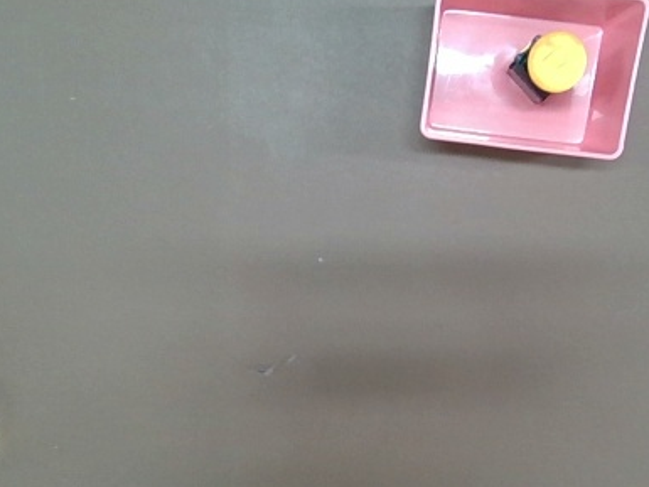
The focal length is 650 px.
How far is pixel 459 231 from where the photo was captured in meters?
0.541

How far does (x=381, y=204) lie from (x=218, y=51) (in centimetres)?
17.6

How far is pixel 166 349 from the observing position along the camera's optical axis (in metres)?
0.578

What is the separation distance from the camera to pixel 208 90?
1.776ft

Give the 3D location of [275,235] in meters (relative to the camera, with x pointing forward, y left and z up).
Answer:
(0.554, 0.040, 0.006)

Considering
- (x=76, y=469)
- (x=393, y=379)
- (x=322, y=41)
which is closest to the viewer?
(x=322, y=41)

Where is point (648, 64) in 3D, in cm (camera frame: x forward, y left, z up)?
(50.8, -25.5, 14.0)

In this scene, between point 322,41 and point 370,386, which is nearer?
point 322,41

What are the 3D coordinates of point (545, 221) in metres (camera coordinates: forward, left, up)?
(0.533, -0.183, 0.018)

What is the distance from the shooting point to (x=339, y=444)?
1.896 feet

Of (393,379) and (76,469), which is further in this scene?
(76,469)

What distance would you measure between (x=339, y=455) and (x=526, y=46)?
381 mm

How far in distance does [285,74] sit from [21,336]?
12.78 inches

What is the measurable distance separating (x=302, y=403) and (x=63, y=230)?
25.2 centimetres

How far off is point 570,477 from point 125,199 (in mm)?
462

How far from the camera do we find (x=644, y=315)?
1.761 ft

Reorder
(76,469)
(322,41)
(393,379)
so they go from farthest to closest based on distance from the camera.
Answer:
(76,469), (393,379), (322,41)

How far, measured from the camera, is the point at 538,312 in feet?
1.786

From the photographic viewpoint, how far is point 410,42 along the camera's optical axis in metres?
0.523

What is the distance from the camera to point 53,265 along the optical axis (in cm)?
57.5

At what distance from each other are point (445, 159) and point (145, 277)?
0.892ft

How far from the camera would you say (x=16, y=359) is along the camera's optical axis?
0.592m

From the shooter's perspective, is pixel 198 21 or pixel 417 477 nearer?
pixel 198 21
